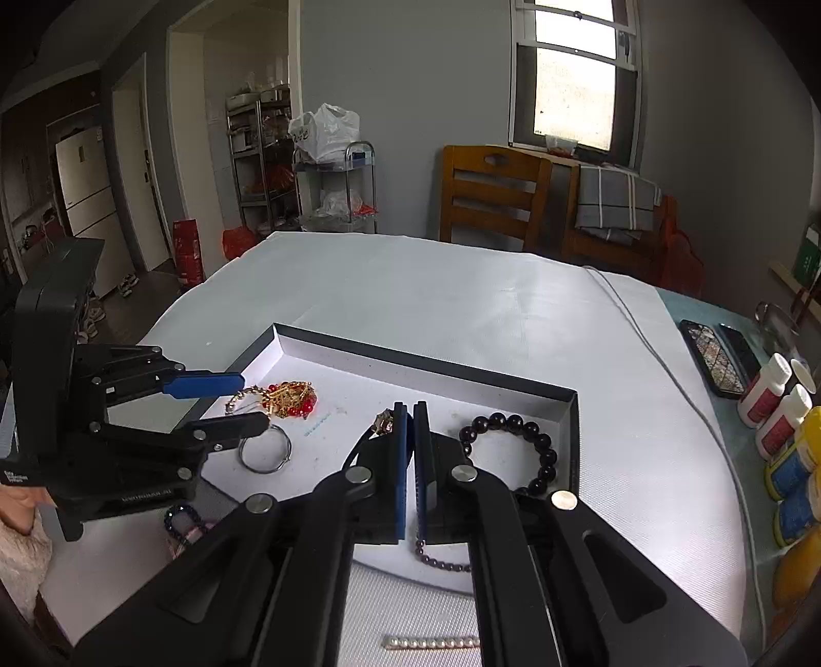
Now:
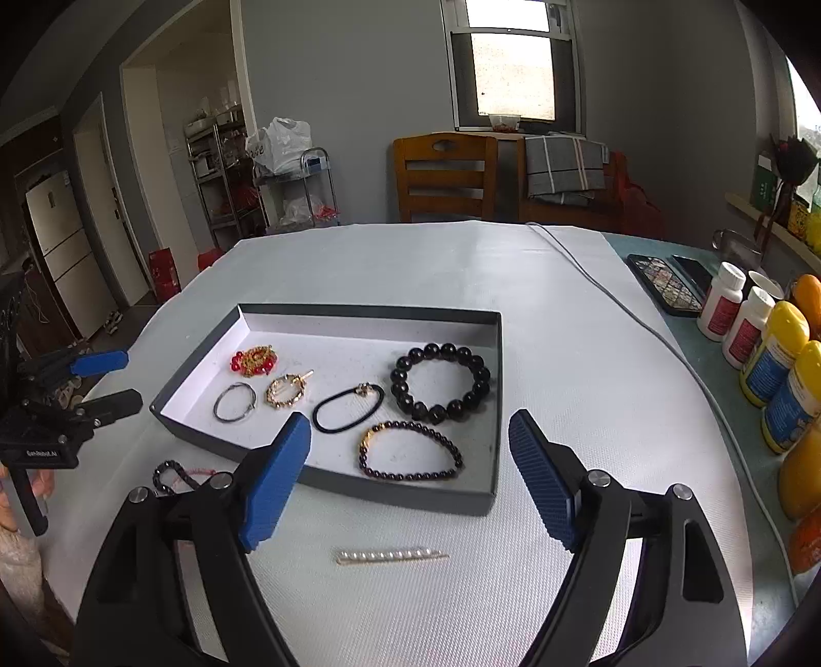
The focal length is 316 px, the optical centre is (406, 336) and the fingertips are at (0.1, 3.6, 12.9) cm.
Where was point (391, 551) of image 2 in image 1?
[442, 640]
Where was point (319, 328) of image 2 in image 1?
[369, 370]
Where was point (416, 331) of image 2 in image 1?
[481, 394]
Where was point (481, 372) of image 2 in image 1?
[549, 455]
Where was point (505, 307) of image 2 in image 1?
[567, 371]
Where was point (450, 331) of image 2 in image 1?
[518, 400]
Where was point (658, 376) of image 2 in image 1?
[700, 467]
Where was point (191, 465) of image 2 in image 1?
[209, 514]
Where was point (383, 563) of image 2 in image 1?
[432, 651]
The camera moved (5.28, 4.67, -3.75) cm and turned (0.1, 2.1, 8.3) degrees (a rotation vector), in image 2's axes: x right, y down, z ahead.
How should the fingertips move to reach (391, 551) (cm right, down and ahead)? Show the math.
In image 1: (442, 640)
Lens distortion: too large to triangulate
Estimated depth: about 16.2 cm
Right of the camera: about -1.0 cm
Down from the camera: about 13.3 cm
Offset = (right, down, depth) - fingertips = (-1.0, 13.3, 16.2) - (0.1, 3.6, 12.9) = (-1.1, 9.7, 3.3) cm
Would the fingertips close on that exact spot? no
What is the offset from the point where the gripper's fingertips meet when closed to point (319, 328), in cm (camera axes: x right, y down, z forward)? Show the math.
In image 1: (369, 370)
Lens distortion: small
Without the rotation = (369, 370) rotated by (-0.1, -2.1, -8.3) degrees = (363, 377)
Parallax in y = 377 - 328 = 49 px
Pixels from centre = 377 - 336 = 41 px
Depth = (focal length * move down - pixels from centre * move ahead) / parallax = (316 * 4.67 - 41 * (-3.75)) / 49 = (1475.72 - (-153.75)) / 49 = 1629.47 / 49 = 33.3 cm
Right of the camera: about -9.5 cm
Down from the camera: about -0.8 cm
Offset = (right, down, depth) - fingertips = (-9.5, -0.8, 33.3) - (0.1, 3.6, 12.9) = (-9.6, -4.4, 20.4) cm
Would the fingertips close on that exact spot? no
